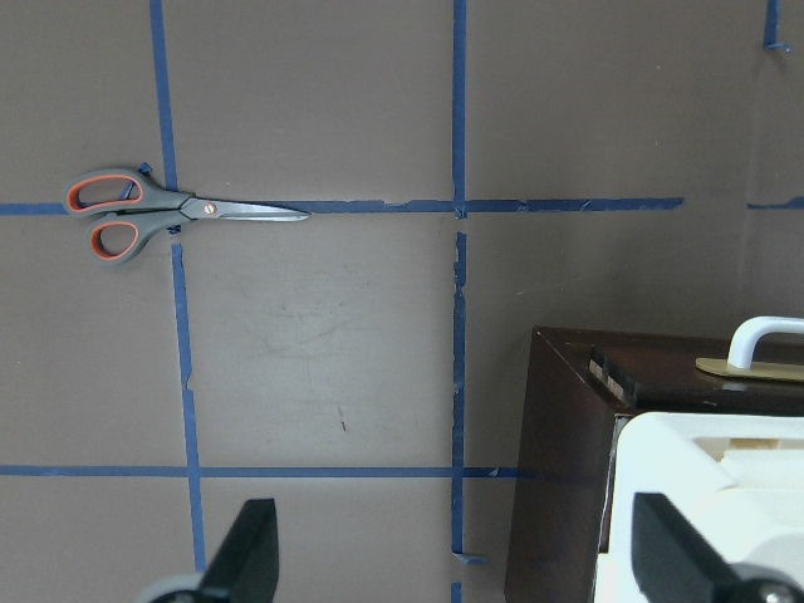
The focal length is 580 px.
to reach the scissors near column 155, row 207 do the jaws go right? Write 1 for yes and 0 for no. 0
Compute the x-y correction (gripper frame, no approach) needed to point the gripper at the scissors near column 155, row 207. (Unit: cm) Go 22.1 cm left and 9.9 cm up.
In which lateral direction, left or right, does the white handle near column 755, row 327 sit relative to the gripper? That's right.
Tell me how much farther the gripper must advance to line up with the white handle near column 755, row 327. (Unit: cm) 21.0 cm from the fingertips.
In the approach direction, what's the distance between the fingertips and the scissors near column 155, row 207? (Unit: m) 0.330 m from the fingertips.
